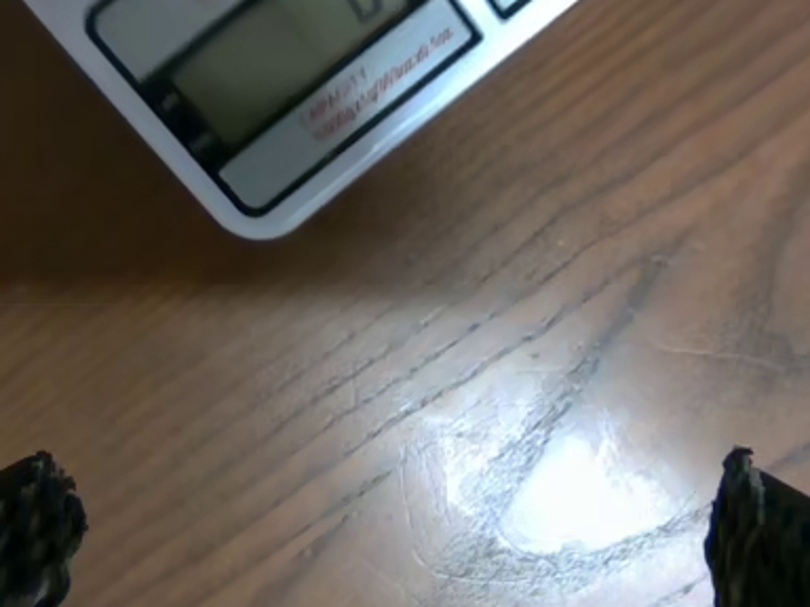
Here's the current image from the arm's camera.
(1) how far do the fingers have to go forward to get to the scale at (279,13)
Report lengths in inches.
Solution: 3.4 in more.
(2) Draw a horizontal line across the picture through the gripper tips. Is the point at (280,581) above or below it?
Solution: In the picture, the point at (280,581) is below the gripper tips.
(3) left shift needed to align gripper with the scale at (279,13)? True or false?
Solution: True.
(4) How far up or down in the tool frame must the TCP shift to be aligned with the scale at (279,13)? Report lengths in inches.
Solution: Shift 2.2 in up.
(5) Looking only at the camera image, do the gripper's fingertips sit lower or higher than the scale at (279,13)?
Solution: In the camera image, the gripper's fingertips appear lower than the scale at (279,13).
